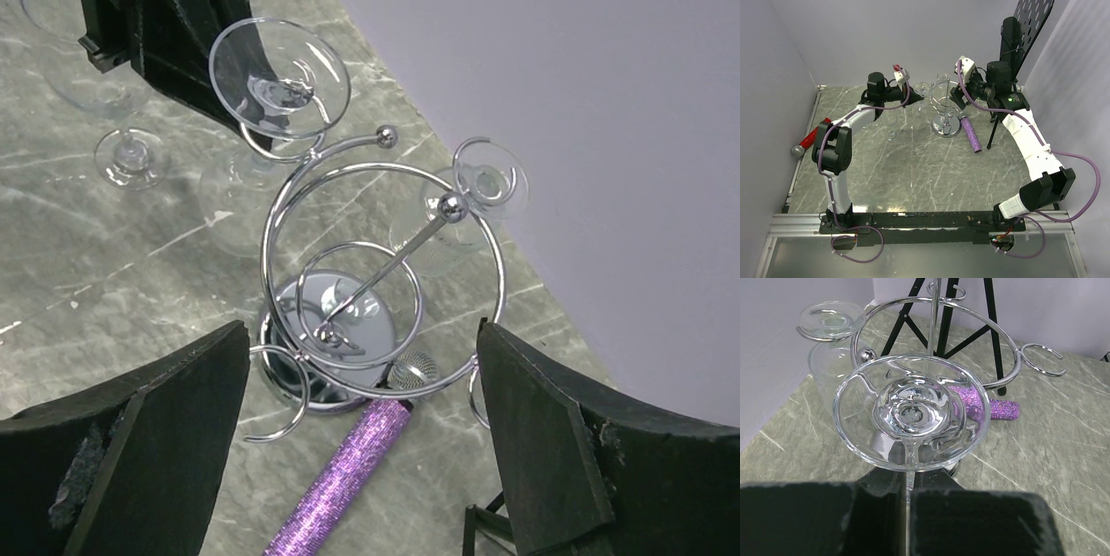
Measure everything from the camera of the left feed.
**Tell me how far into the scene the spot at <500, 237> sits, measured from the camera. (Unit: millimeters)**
approx. 582 millimeters

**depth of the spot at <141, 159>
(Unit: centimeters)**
approx. 46.5 centimeters

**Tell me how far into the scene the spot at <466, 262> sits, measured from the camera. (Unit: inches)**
approx. 21.9 inches

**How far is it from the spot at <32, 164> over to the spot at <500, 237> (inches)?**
approx. 20.3 inches

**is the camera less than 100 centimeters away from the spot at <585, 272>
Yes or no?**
yes

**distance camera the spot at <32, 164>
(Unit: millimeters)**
approx. 432 millimeters

